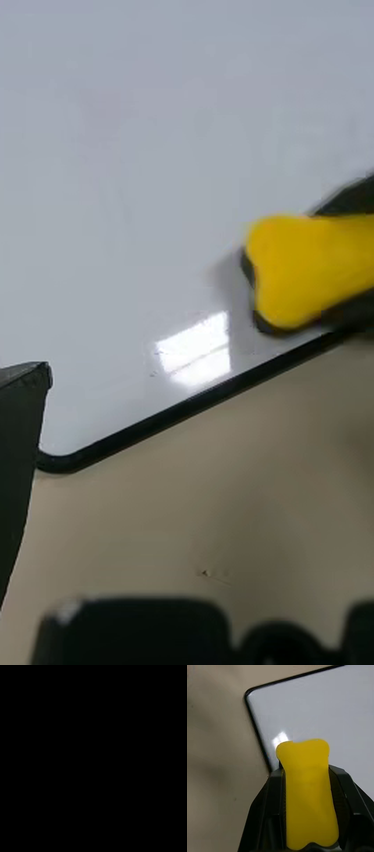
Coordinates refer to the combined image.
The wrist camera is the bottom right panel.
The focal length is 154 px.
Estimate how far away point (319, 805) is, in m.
0.08
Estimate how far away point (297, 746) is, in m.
0.10
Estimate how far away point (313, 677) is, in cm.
13.8
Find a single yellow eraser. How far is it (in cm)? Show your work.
Position in the image: (307, 793)
Endpoints: (301, 741), (313, 842)
Size in pixels = √((313 - 301)² + (842 - 741)²) = 102 px
True size ≈ 5.9 cm
Distance from the camera = focal length × true size / size in pixels = 154 × 5.9 / 102 = 8.9 cm
